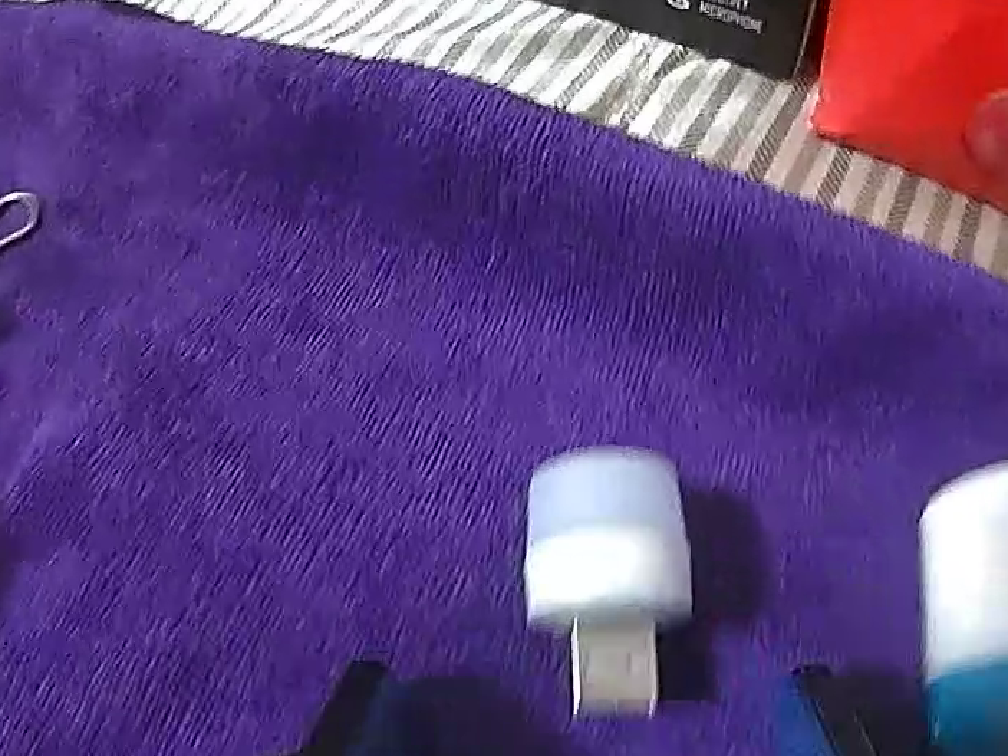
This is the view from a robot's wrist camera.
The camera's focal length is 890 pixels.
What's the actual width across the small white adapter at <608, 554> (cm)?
2.3 cm.
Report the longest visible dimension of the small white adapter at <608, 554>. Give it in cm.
3.7 cm.
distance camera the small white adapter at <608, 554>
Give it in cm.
11.6 cm.
